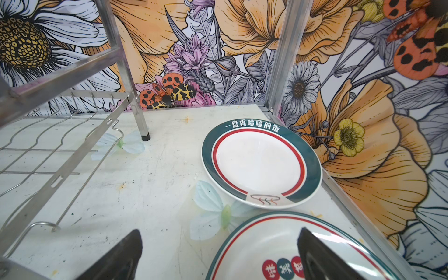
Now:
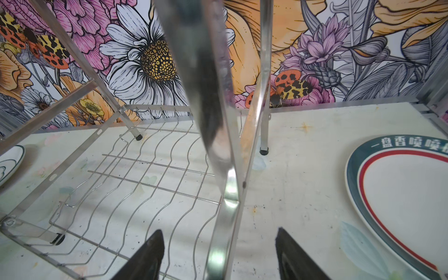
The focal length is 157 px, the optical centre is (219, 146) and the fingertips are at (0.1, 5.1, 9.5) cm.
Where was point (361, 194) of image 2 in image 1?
[213, 157]
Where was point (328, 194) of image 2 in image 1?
[193, 163]
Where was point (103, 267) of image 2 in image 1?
out of view
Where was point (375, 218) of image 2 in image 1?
[218, 171]
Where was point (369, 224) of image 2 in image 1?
[211, 175]
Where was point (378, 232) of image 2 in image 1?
[217, 180]
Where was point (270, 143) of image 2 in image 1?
[153, 131]
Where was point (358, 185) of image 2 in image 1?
[212, 152]
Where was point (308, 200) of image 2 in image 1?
[176, 169]
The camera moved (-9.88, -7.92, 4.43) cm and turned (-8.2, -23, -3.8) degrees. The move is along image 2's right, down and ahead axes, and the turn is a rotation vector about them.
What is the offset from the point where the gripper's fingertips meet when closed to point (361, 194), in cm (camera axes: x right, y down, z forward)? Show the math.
In image 1: (213, 157)
Lens distortion: small
With the camera's turn undone = (213, 157) rotated by (8.2, 23, 3.8) degrees = (279, 136)
Parallax in x = 279 - 361 = -82 px
Pixels from centre = 279 - 219 = 60 px
Depth = (focal length * move right - pixels from centre * move ahead) / parallax = (157 * (-9.88) - 60 * 4.43) / (-82) = (-1551.16 - 265.8) / (-82) = -1816.96 / (-82) = 22.2 cm
Right of the camera: about 20.2 cm
Down from the camera: about 6.3 cm
From the fingertips = (right, down, depth) - fingertips = (20.2, 6.3, 22.2) - (0.1, 5.1, 9.5) = (20.1, 1.2, 12.7) cm
Would closing now pinch that exact spot? no
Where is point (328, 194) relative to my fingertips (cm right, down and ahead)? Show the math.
In image 1: (193, 163)
Lens distortion: small
With the camera's turn undone = (193, 163) rotated by (8.2, 23, 3.8) degrees = (257, 141)
Parallax in x = 257 - 328 = -71 px
Pixels from centre = 257 - 219 = 38 px
Depth = (focal length * move right - pixels from centre * move ahead) / parallax = (157 * (-9.88) - 38 * 4.43) / (-71) = (-1551.16 - 168.34) / (-71) = -1719.5 / (-71) = 24.2 cm
Right of the camera: about 16.9 cm
Down from the camera: about 7.0 cm
From the fingertips = (right, down, depth) - fingertips = (16.9, 7.0, 24.2) - (0.1, 5.1, 9.5) = (16.8, 1.9, 14.7) cm
Would closing now pinch that exact spot? no
